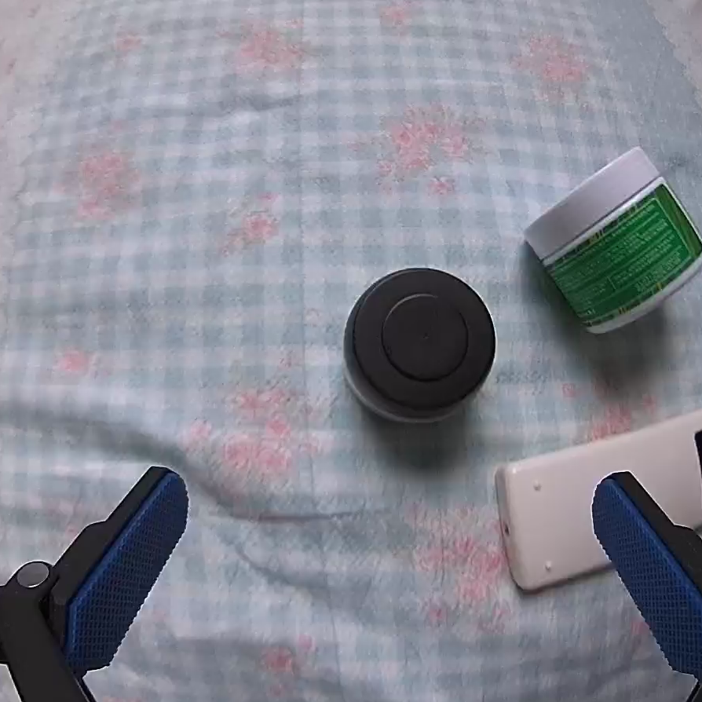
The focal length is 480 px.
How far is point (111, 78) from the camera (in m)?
0.225
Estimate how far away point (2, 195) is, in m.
0.206
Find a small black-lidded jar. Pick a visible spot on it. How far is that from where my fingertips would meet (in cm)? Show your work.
Where the fingertips would meet: pixel (390, 463), depth ~ 13.1 cm
Small black-lidded jar: pixel (420, 339), depth ~ 16.3 cm
Forward = object depth - fingertip depth = 16.3 - 13.1 = 3.2 cm
Right of the fingertips ~ 1.0 cm
Down from the fingertips ~ -3.4 cm
Distance = sqrt(forward**2 + right**2 + down**2) = sqrt(3.2**2 + 1.0**2 + (-3.4)**2) = 4.8 cm
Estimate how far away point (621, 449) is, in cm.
19.0
